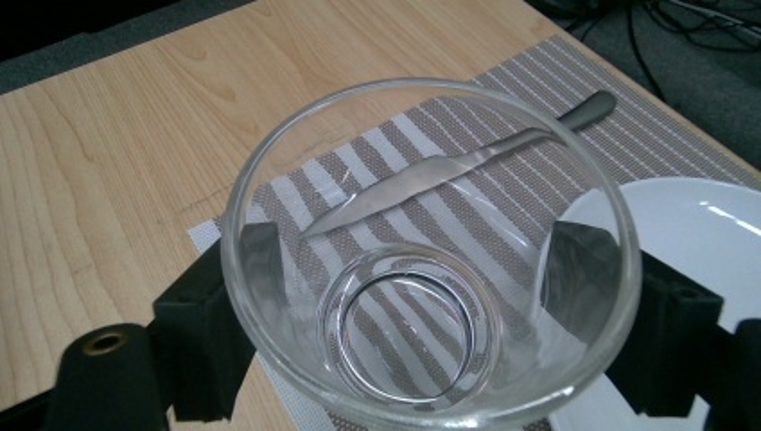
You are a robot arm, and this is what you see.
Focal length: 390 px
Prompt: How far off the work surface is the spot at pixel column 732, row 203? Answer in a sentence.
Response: Measured up from the work surface, the spot at pixel column 732, row 203 is at 0.018 m.

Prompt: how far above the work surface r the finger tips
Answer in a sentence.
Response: To bring its tips level with the work surface, the hand must descend 0.096 m.

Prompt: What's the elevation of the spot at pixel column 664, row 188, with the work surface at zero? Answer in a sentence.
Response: The spot at pixel column 664, row 188 is 0.017 m above the work surface.

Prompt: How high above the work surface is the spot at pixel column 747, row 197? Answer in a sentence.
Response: Measured up from the work surface, the spot at pixel column 747, row 197 is at 0.020 m.

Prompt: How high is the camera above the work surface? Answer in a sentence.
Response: The camera is 0.198 m above the work surface.

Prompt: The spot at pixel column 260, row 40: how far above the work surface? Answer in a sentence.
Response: Relative to the work surface, the height of the spot at pixel column 260, row 40 is 0.000 m.

